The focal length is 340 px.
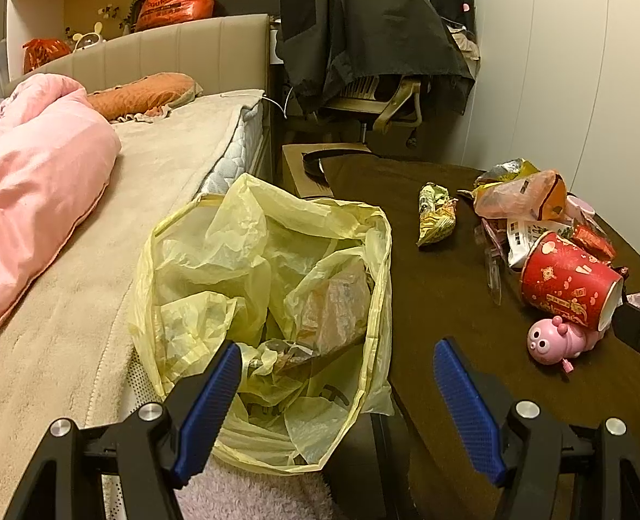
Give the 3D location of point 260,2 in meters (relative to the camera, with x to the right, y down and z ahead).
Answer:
(-0.378, -1.538, 1.539)

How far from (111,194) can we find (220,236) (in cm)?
27.9

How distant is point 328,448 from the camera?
0.757ft

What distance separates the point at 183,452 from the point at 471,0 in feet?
5.806

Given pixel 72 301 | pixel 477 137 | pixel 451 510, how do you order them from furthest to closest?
pixel 477 137 > pixel 72 301 > pixel 451 510

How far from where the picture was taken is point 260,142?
114.8 cm

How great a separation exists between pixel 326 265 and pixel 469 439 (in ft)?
0.885

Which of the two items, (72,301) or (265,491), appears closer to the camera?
(265,491)

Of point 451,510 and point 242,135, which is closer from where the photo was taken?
point 451,510

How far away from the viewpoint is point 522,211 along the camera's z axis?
0.306 metres

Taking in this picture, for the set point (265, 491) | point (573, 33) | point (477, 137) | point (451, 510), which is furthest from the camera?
point (477, 137)

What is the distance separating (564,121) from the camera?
76.6cm

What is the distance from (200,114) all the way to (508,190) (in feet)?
2.721

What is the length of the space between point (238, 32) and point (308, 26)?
31.1 centimetres

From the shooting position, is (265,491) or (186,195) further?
(186,195)

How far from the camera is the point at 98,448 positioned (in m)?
0.061

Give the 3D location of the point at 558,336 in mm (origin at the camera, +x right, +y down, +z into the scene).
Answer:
(179, 57, 200)

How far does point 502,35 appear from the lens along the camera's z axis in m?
0.976

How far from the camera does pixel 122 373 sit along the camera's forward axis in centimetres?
20.2

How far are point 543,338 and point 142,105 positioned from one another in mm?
1164

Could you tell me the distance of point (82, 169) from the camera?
350mm

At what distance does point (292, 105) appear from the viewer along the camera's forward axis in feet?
4.229

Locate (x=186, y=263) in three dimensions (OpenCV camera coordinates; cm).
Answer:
(-11.4, 0.3, 26.9)
